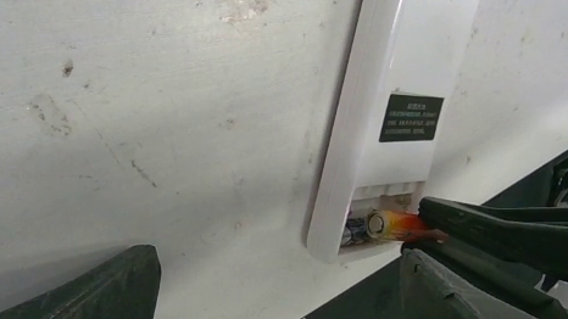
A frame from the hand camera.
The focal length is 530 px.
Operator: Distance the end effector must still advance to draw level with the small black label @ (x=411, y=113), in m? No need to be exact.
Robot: About 0.06 metres, forward only.
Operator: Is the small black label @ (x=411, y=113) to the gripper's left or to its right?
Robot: That's right.
